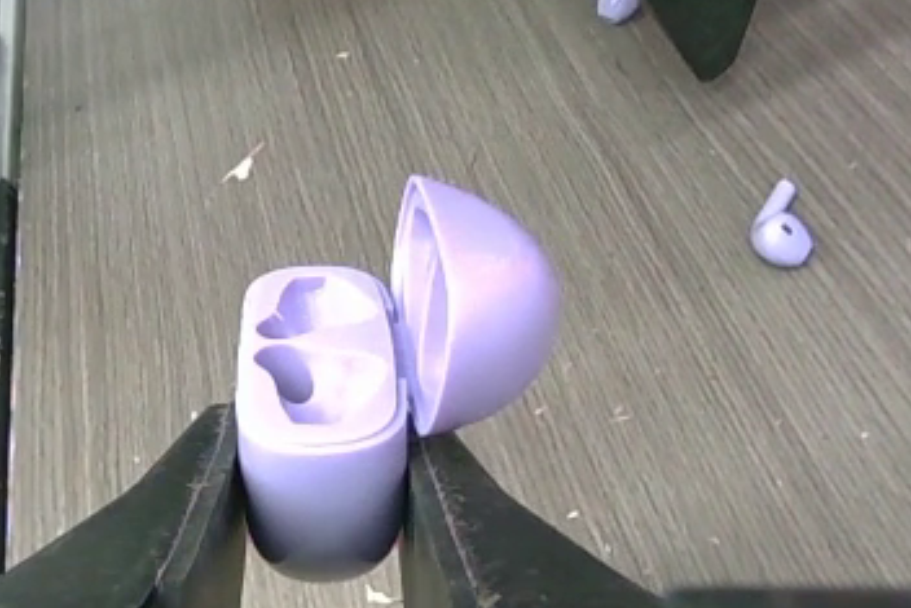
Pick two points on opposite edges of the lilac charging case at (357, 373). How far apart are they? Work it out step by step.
Physical size ≈ 4.5 cm
Endpoints: (250, 501), (496, 208)
Size in pixels = √((496 - 250)² + (501 - 208)²) = 383 px
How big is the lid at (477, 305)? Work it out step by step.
Physical size ≈ 2.8 cm
Endpoints: (459, 190), (495, 412)
Size in pixels = √((495 - 459)² + (412 - 190)²) = 225 px
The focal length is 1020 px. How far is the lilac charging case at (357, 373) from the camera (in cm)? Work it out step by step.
Distance from the camera = focal length × physical size / size in pixels = 1020 × 4.5 / 383 = 12.0 cm
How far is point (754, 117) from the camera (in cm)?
34.0
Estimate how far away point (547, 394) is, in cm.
29.9
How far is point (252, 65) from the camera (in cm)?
44.3
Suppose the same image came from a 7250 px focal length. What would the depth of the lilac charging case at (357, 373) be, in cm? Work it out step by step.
Distance from the camera = focal length × physical size / size in pixels = 7250 × 4.5 / 383 = 85.2 cm
